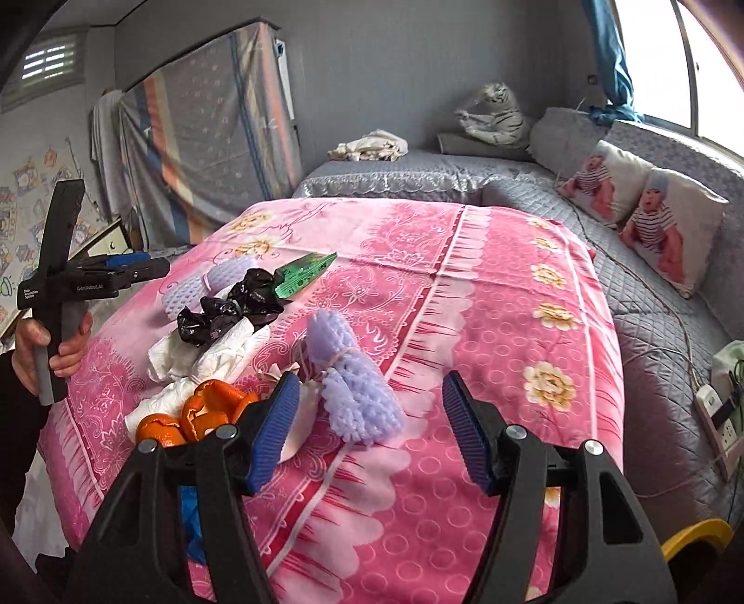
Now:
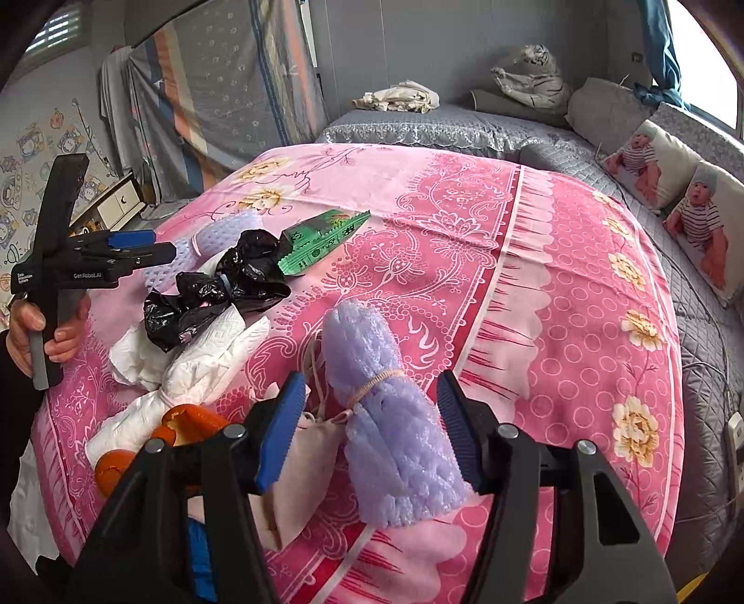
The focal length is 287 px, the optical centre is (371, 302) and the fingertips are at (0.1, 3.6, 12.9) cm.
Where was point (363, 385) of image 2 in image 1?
[333, 357]
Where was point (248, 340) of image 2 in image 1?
[255, 340]
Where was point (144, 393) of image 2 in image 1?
[173, 382]
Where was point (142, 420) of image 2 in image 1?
[177, 395]
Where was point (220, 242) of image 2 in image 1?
[227, 279]
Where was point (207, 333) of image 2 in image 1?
[228, 334]
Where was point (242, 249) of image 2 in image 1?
[247, 282]
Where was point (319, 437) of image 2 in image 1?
[305, 391]
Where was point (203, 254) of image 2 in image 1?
[213, 289]
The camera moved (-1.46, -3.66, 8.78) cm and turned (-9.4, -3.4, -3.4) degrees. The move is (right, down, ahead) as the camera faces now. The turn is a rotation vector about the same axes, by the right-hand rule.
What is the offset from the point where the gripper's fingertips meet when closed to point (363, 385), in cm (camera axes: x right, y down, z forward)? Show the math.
Same point in image 1: (333, 357)
Lens distortion: small
Corrected for the turn = (333, 357) rotated by (9.4, 3.4, 3.4) degrees = (349, 307)
Disparity in y = 307 - 385 = -78 px
Pixels from centre = 307 - 302 = 5 px
Depth = (focal length × move down - pixels from centre × move ahead) / disparity = (287 × (-3.66) - 5 × 8.78) / (-78) = (-1050.42 - 43.9) / (-78) = -1094.32 / (-78) = 14.0 cm
Right of the camera ≈ -0.4 cm
Down from the camera ≈ 4.2 cm
From the fingertips = (right, down, depth) - fingertips = (-0.4, 4.2, 14.0) - (0.1, 3.6, 12.9) = (-0.5, 0.6, 1.1) cm
Between the fingers? maybe
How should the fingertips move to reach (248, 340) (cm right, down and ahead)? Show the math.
Same point in image 1: (255, 340)
Lens distortion: small
Corrected for the turn = (255, 340) rotated by (9.4, 3.4, 3.4) degrees = (274, 286)
Disparity in y = 286 - 340 = -54 px
Pixels from centre = 286 - 302 = -16 px
Depth = (focal length × move down - pixels from centre × move ahead) / disparity = (287 × (-3.66) - (-16) × 8.78) / (-54) = (-1050.42 - (-140.48)) / (-54) = -909.94 / (-54) = 16.9 cm
Right of the camera ≈ -7.9 cm
Down from the camera ≈ 2.4 cm
From the fingertips = (right, down, depth) - fingertips = (-7.9, 2.4, 16.9) - (0.1, 3.6, 12.9) = (-8.0, -1.2, 4.0) cm
Between the fingers? no
